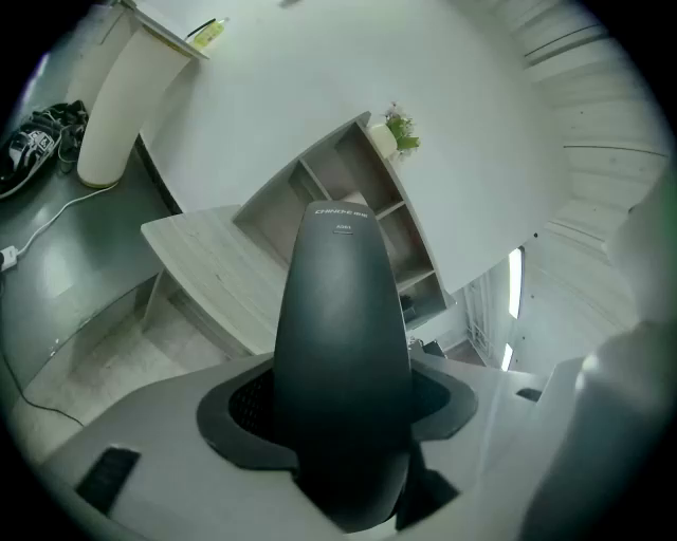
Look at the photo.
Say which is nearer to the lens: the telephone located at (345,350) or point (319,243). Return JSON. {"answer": "telephone located at (345,350)"}
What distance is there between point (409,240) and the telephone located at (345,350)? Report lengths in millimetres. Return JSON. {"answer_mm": 712}
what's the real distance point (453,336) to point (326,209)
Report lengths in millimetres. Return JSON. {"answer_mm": 5507}
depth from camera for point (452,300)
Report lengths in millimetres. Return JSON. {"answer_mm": 706}
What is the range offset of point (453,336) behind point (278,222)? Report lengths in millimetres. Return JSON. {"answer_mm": 3303}
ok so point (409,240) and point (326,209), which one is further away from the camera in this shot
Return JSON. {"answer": "point (409,240)"}
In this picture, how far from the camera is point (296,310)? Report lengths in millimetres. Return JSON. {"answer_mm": 86}
